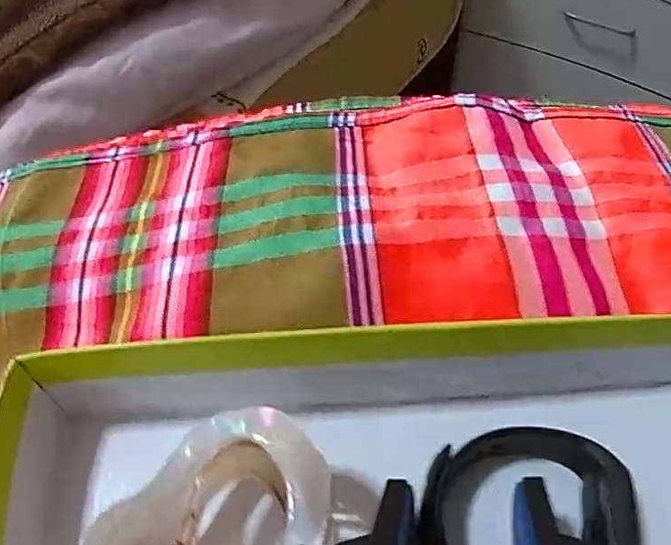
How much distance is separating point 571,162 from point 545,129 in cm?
2.4

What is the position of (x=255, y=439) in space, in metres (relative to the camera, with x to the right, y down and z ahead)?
(-0.018, 0.034, 0.112)

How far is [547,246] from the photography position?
0.17 m

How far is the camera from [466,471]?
0.13 m

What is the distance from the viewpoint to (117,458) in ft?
0.47

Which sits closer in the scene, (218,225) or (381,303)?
(381,303)

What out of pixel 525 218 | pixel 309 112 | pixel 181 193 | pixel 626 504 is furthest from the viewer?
pixel 309 112

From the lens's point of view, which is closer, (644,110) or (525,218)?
(525,218)

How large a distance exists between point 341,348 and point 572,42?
0.72 metres

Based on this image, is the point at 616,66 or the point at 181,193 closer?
the point at 181,193

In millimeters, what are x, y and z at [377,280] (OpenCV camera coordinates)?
(13, 2, 167)

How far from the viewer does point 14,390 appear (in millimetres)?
129

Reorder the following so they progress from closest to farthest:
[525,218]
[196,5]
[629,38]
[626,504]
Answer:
[626,504] → [525,218] → [196,5] → [629,38]

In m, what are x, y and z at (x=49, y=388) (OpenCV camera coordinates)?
(-0.082, 0.029, 0.138)

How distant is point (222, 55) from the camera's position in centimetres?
40.8

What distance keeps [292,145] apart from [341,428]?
0.12m

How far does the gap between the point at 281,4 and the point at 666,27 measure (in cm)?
50.5

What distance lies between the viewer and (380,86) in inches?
26.35

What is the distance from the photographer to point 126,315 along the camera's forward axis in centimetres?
17.2

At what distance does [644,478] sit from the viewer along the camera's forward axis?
12.8 centimetres

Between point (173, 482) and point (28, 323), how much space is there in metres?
0.10

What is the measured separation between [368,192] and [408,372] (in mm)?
78

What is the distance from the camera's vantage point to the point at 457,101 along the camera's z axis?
21.8 centimetres
